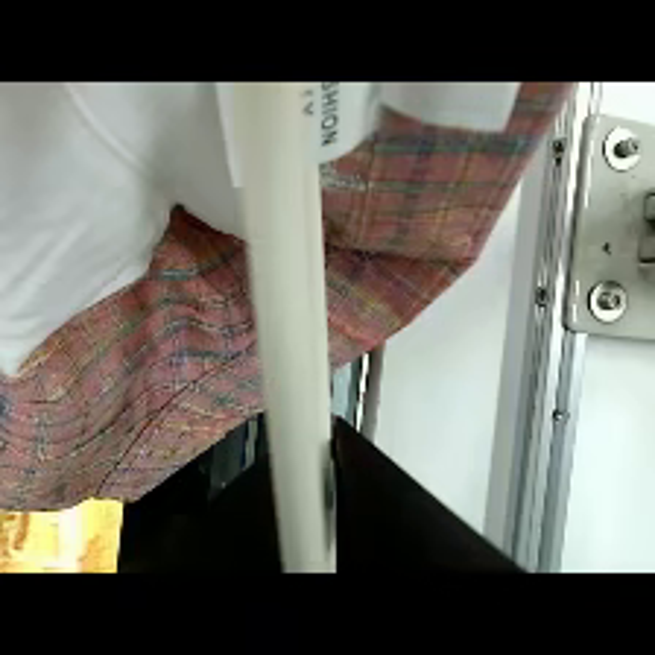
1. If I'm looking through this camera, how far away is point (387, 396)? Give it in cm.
30.6 cm
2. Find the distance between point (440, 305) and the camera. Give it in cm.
31.1 cm
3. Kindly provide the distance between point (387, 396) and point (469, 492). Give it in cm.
6.2 cm
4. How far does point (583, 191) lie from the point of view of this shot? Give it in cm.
32.0 cm
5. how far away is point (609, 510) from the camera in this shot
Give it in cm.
34.8 cm
